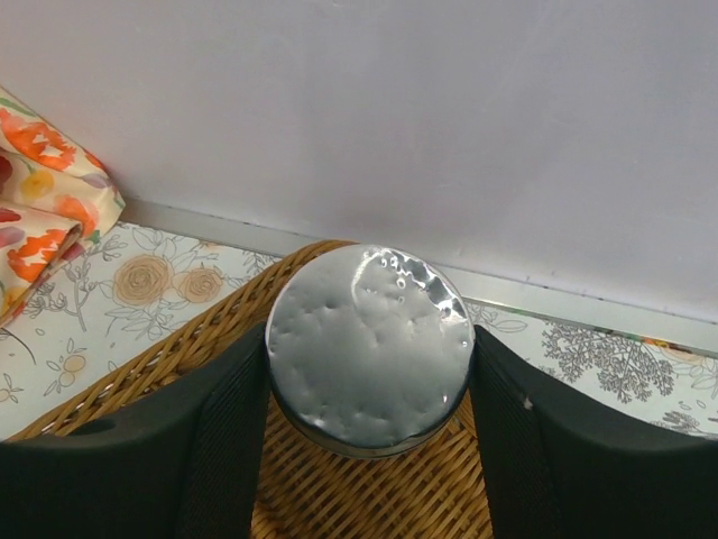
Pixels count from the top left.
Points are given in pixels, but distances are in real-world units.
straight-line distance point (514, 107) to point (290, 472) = 0.21 m.
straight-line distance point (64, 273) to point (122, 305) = 0.05 m.
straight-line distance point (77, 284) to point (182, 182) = 0.10 m.
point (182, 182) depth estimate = 0.34 m.
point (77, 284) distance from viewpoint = 0.33 m.
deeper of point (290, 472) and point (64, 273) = Point (64, 273).
